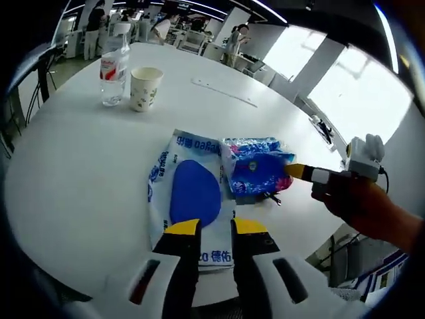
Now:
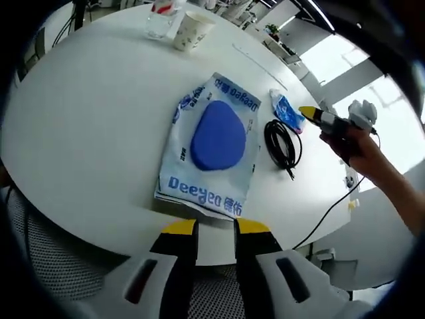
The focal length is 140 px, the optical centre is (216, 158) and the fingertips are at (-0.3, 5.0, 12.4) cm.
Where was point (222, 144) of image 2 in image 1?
[197, 205]
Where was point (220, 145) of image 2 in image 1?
[195, 206]
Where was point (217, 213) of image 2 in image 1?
[207, 266]
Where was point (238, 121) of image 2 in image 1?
[208, 173]
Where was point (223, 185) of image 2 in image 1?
[208, 241]
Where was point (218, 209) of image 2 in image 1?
[207, 263]
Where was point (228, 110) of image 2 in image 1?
[196, 166]
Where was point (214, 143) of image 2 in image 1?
[190, 206]
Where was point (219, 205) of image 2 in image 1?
[207, 260]
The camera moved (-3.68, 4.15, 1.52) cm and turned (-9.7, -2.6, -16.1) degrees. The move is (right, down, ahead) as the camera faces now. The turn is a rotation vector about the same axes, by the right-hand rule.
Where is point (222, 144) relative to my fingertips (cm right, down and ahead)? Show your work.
Match in image 1: (197, 205)
Lens distortion: small
Without the rotation = (197, 205) rotated by (9.7, 2.6, 16.1) degrees = (195, 174)
Parallax in y = 174 − 144 = 30 px
Pixels from centre = 174 − 158 = 16 px
Depth = (focal length × move down − pixels from centre × move ahead) / parallax = (140 × 4.15 − 16 × 1.52) / 30 = (581 − 24.32) / 30 = 556.68 / 30 = 18.6 cm
Right of the camera = (x − centre x) × depth / focal length = (222 − 216) × 18.6 / 140 = 0.8 cm
Down from the camera = (y − centre y) × depth / focal length = (144 − 158) × 18.6 / 140 = -1.9 cm
From the fingertips = (right, down, depth) − fingertips = (0.8, -1.9, 18.6) − (-0.3, 5.0, 12.4) = (1.1, -6.9, 6.2) cm
Would closing now pinch that exact spot? no
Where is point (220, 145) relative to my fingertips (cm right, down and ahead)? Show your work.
Match in image 1: (195, 206)
Lens distortion: too large to triangulate
Estimated depth ≈ 17.4 cm
Right of the camera = (x − centre x) × depth / focal length = (220 − 216) × 17.4 / 140 = 0.5 cm
Down from the camera = (y − centre y) × depth / focal length = (145 − 158) × 17.4 / 140 = -1.6 cm
From the fingertips = (right, down, depth) − fingertips = (0.5, -1.6, 17.4) − (-0.3, 5.0, 12.4) = (0.8, -6.6, 5.0) cm
Would closing now pinch that exact spot? no
